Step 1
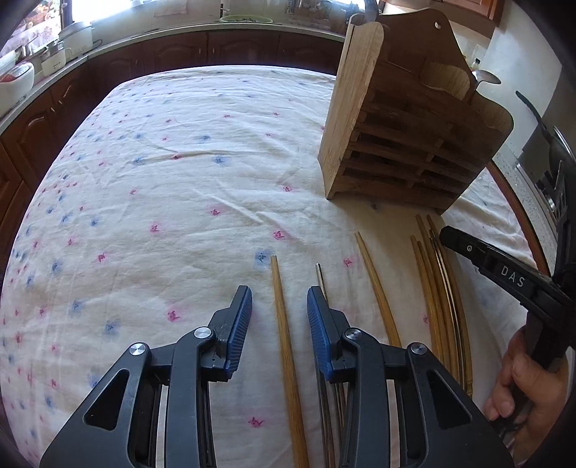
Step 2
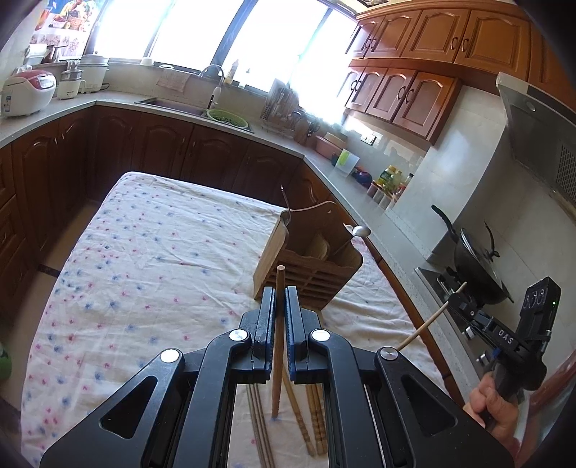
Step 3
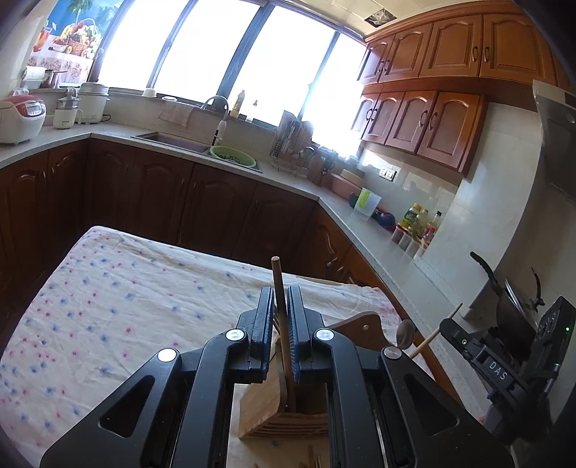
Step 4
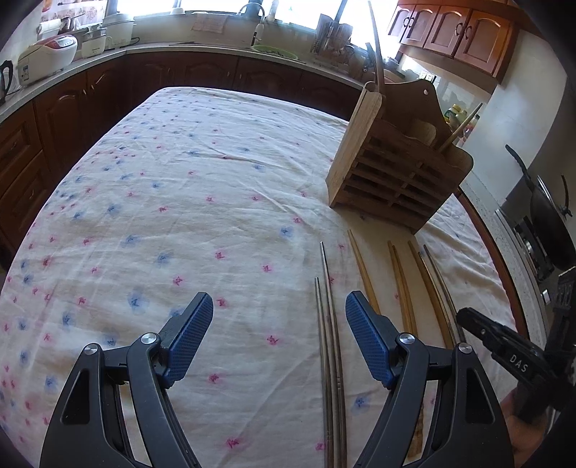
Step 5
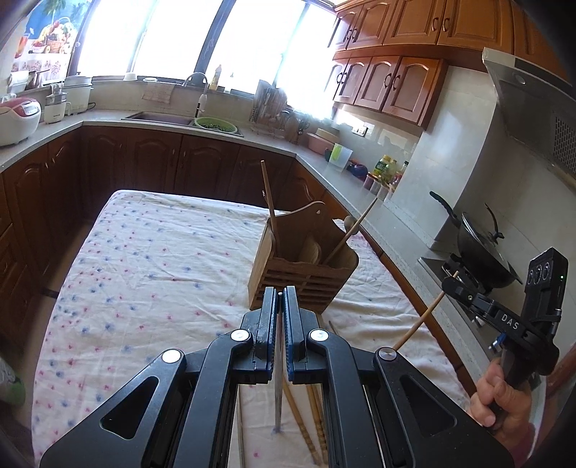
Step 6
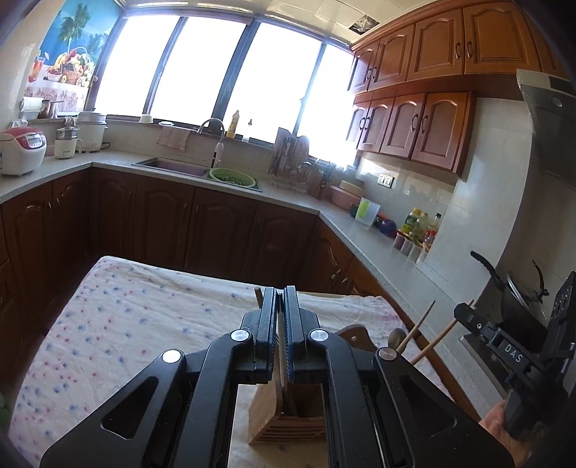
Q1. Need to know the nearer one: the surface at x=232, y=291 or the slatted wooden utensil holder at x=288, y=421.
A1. the slatted wooden utensil holder at x=288, y=421

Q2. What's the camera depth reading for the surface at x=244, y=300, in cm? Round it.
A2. approximately 45 centimetres

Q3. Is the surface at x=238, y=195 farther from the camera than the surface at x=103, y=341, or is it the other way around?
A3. the surface at x=238, y=195

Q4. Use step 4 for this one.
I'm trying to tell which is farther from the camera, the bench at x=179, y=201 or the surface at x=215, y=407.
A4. the bench at x=179, y=201

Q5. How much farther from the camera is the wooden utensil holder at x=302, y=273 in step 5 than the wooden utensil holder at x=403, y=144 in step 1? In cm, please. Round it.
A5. 20 centimetres

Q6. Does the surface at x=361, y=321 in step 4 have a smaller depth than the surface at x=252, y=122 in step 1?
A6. yep

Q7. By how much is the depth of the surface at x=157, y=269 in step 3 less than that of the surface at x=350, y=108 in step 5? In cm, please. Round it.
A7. 135 centimetres

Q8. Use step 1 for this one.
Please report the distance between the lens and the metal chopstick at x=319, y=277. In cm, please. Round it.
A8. approximately 14 centimetres

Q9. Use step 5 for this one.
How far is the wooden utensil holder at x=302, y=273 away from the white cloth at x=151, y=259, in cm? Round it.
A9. approximately 27 centimetres

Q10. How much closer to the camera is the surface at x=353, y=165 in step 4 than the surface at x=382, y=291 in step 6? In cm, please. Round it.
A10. 46 centimetres

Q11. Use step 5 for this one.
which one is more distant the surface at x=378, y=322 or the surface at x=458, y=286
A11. the surface at x=378, y=322

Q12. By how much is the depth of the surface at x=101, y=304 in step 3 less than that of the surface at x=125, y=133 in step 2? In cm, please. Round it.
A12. 76 centimetres

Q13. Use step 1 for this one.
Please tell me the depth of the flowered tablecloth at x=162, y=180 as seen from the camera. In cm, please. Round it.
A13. approximately 16 centimetres

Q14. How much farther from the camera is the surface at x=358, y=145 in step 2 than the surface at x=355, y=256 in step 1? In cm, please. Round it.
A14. 158 centimetres

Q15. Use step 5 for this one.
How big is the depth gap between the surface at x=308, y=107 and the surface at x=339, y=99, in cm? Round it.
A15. approximately 39 centimetres

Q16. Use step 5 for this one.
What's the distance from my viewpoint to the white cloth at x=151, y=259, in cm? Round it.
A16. approximately 36 centimetres

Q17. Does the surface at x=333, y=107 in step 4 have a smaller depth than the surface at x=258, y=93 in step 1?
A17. nope

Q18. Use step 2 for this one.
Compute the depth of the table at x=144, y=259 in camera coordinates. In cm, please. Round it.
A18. approximately 32 centimetres

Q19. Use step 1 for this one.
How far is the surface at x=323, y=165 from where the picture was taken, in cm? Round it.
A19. approximately 19 centimetres

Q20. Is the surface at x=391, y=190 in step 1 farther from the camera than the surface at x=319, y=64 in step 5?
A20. nope

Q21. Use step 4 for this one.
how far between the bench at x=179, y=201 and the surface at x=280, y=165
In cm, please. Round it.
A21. approximately 14 centimetres

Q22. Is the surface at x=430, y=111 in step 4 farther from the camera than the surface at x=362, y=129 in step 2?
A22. nope

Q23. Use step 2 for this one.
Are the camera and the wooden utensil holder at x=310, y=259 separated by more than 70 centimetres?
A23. nope

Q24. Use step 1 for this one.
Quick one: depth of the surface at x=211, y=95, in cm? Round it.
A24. approximately 25 centimetres

